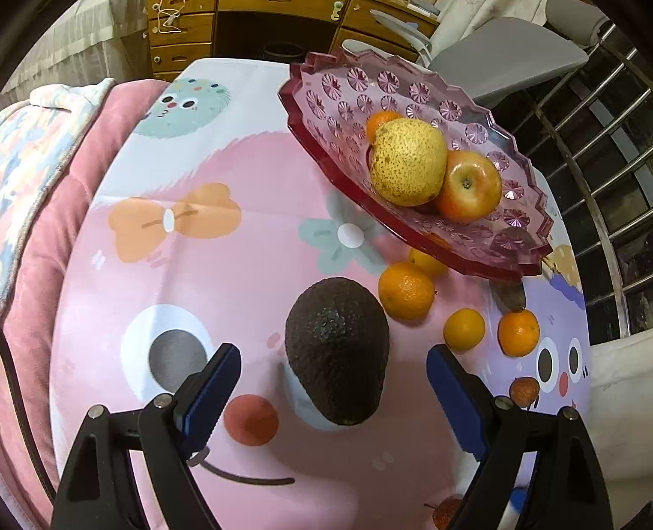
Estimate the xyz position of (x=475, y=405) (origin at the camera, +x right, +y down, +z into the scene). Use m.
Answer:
(0.047, 0.044, 0.065)

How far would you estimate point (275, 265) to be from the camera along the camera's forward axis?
7.05 inches

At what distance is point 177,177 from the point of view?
18.5 cm

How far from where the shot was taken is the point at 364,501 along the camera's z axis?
128 millimetres

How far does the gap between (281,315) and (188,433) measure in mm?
111

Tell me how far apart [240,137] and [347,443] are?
26.4cm

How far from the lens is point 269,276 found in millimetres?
175

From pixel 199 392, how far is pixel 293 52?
1.580 metres

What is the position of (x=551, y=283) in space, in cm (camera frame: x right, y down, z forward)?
(30.9, 2.1, 26.5)

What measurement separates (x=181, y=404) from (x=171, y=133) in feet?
0.791

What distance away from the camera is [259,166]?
20.8 cm

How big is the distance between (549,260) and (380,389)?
27.8 cm

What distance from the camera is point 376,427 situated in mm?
153

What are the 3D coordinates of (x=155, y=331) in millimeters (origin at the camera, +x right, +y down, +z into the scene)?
(-111, 42, 141)

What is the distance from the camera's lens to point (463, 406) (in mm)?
70

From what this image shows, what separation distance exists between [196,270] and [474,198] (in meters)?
0.219

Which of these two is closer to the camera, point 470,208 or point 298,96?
point 298,96

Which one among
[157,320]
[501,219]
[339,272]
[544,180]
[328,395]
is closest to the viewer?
[328,395]

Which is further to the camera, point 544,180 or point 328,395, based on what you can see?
point 544,180

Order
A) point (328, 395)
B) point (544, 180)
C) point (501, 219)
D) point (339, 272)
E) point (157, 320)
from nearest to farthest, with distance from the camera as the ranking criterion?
point (328, 395)
point (157, 320)
point (339, 272)
point (501, 219)
point (544, 180)

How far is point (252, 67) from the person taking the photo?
0.882ft

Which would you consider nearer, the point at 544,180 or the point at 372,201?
the point at 372,201

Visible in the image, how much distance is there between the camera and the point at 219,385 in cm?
8.6
